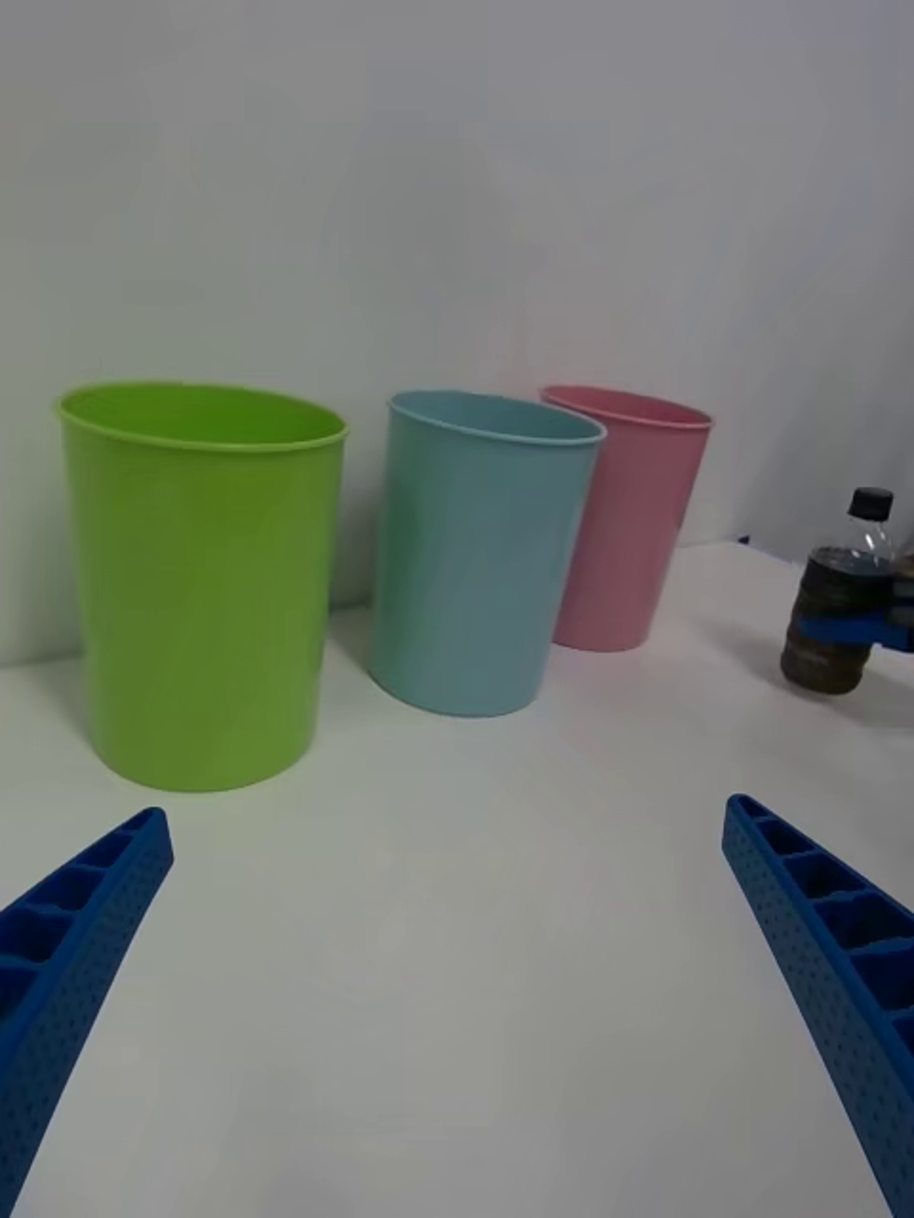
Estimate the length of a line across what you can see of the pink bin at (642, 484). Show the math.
True size ≈ 24.4 cm
Edge pixels: (626, 392), (626, 648)
Apparent size = 648 - 392 = 256 px
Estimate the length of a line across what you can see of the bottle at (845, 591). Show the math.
True size ≈ 17.8 cm
Edge pixels: (812, 690), (879, 490)
Apparent size = √((879 - 812)² + (690 - 490)²) = 211 px
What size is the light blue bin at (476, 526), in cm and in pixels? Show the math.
True size ≈ 25.6 cm
Edge pixels: (457, 713), (500, 398)
Apparent size = √((500 - 457)² + (713 - 398)²) = 318 px
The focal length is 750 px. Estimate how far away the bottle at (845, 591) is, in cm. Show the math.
Distance = focal length · true size / apparent size = 750 · 17.8 / 211 = 63.3 cm
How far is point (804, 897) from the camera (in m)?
0.12
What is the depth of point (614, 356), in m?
0.75
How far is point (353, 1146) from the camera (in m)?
0.28
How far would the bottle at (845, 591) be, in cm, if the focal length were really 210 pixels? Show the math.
Distance = focal length · true size / apparent size = 210 · 17.8 / 211 = 17.7 cm
